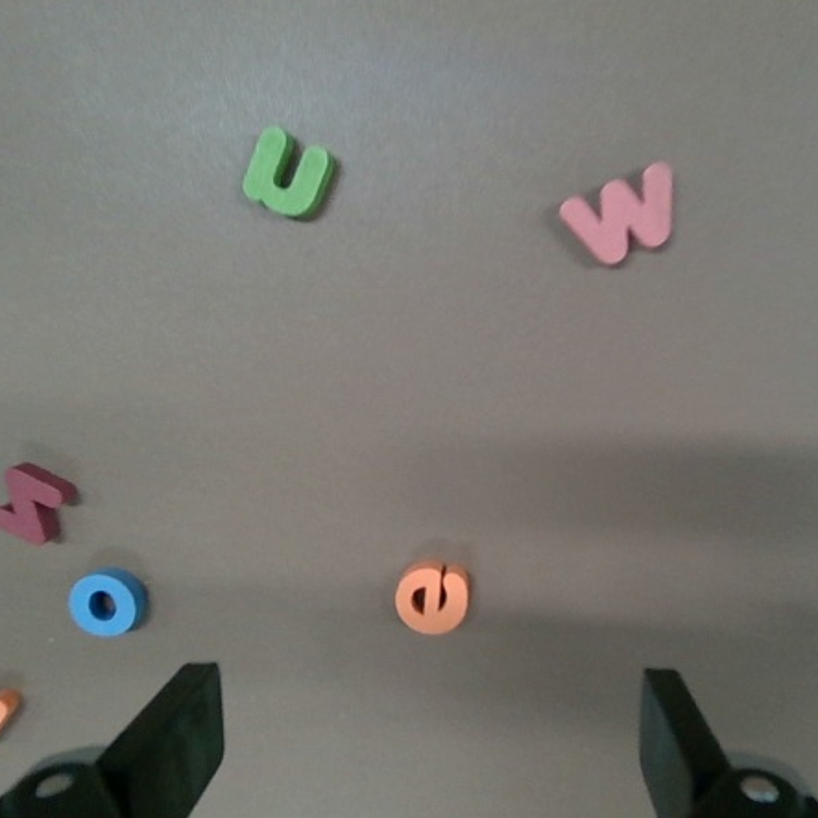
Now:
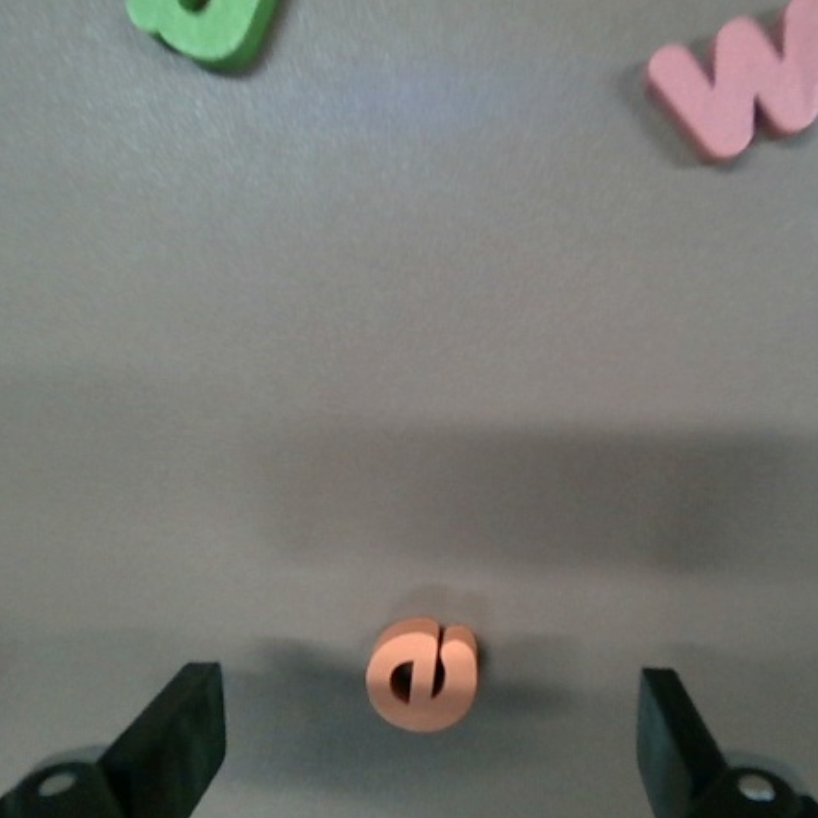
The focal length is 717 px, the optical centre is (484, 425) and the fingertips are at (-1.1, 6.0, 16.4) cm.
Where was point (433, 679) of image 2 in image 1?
[439, 598]
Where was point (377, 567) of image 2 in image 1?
[401, 527]
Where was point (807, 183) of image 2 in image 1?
[667, 278]
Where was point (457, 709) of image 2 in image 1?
[455, 618]
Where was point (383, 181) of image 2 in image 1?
[398, 282]
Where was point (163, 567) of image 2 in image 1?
[263, 529]
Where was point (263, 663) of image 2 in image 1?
[327, 591]
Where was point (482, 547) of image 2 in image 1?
[470, 513]
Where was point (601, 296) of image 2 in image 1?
[539, 350]
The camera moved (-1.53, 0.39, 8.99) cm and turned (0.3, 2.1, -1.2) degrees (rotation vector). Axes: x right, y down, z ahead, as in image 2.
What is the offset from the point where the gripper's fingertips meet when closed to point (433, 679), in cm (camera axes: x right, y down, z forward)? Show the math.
Match in image 1: (439, 598)
Lens distortion: small
Without the rotation = (439, 598) rotated by (-0.3, -2.1, 1.2) degrees = (409, 601)
Shift in y = 601 − 679 = -78 px
Pixels from centre = 601 − 425 = 176 px
Depth = (focal length × move down − pixels from centre × move ahead) / shift = (717 × 0.39 − 176 × 8.99) / (-78) = (279.63 − 1582.24) / (-78) = -1302.61 / (-78) = 16.7 cm
Right of the camera = (x − centre x) × depth / focal length = (433 − 484) × 16.7 / 717 = -1.2 cm
Down from the camera = (y − centre y) × depth / focal length = (679 − 425) × 16.7 / 717 = 5.9 cm
Offset = (right, down, depth) − fingertips = (-1.2, 5.9, 16.7) − (-1.1, 6.0, 16.4) = (-0.1, -0.1, 0.3) cm
If I closed now, would that point be between the fingertips? yes
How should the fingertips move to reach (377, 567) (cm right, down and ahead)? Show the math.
Match in image 1: (401, 527)
Lens distortion: small
Without the rotation = (401, 527) rotated by (-0.3, -2.1, 1.2) degrees = (372, 529)
Shift in y = 529 − 567 = -38 px
Pixels from centre = 529 − 425 = 104 px
Depth = (focal length × move down − pixels from centre × move ahead) / shift = (717 × 0.39 − 104 × 8.99) / (-38) = (279.63 − 934.96) / (-38) = -655.33 / (-38) = 17.2 cm
Right of the camera = (x − centre x) × depth / focal length = (377 − 484) × 17.2 / 717 = -2.6 cm
Down from the camera = (y − centre y) × depth / focal length = (567 − 425) × 17.2 / 717 = 3.4 cm
Offset = (right, down, depth) − fingertips = (-2.6, 3.4, 17.2) − (-1.1, 6.0, 16.4) = (-1.5, -2.6, 0.8) cm
If I closed now, would that point be between the fingertips? no
